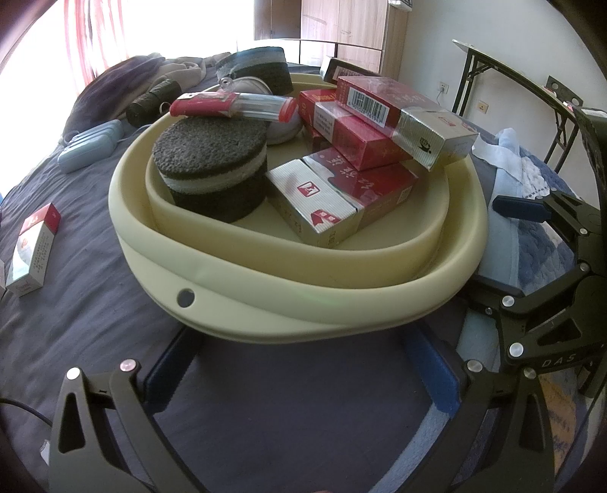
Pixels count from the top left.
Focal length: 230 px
What's the as-the-crow-flies distance from the surface at (355, 379) to the surface at (272, 328)? (Unit: millimetres) Answer in a sentence.
The surface at (355, 379) and the surface at (272, 328) sit about 53 mm from each other.
Which of the surface at (365, 56) or the surface at (267, 421) is the shorter distance from the camera? Answer in a sentence.
When the surface at (365, 56) and the surface at (267, 421) are compared by distance to the camera, the closer is the surface at (267, 421).
Please compute the straight-line distance between the surface at (332, 321) and the surface at (353, 131). (Unit: millimetres) Answer in a sentence.
A string stretched from the surface at (332, 321) to the surface at (353, 131) would measure 105 mm.
What distance separates the surface at (355, 379) from the camera? (Unit: millimetres) Answer in a sentence.
The surface at (355, 379) sits 94 mm from the camera.
what is distance of the surface at (272, 328) to the camera
(Unit: millimetres) Answer in a sentence.
Measured from the camera, the surface at (272, 328) is 72 mm away.
Estimate, in the real 3D scene, the distance from the surface at (267, 421) to the surface at (129, 121). (Unit: millimetres) Answer in a sentence.
The vector from the surface at (267, 421) to the surface at (129, 121) has a length of 361 mm.
